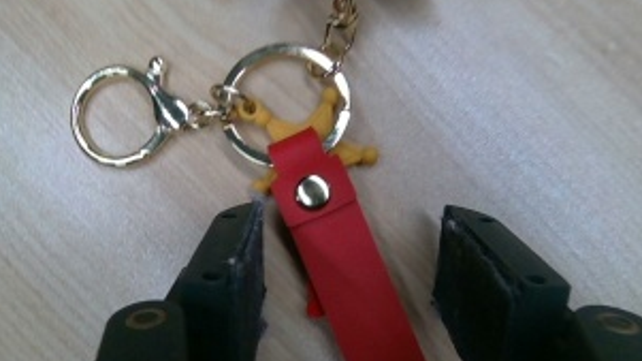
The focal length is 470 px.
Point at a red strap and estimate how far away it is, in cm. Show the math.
Location: (363, 312)
Endpoints: (333, 329), (397, 301)
Apparent span = sqrt((397 - 333)^2 + (329 - 301)^2) = 70 px
Real span ≈ 1.4 cm
Distance = focal length * real span / apparent span = 470 * 1.4 / 70 = 9.4 cm
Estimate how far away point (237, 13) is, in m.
0.112
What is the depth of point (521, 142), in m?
0.112
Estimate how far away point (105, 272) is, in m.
0.113
